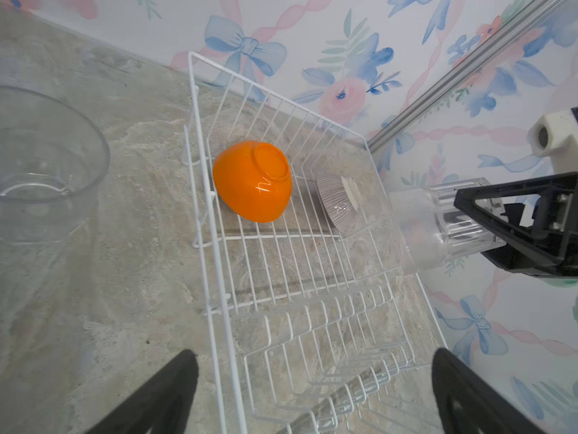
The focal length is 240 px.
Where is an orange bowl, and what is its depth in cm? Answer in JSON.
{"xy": [251, 174], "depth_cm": 30.4}
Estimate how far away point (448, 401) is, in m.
0.083
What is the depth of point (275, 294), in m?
0.340
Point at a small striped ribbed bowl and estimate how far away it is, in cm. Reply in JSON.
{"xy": [338, 192], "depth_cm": 42.1}
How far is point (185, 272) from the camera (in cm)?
27.4
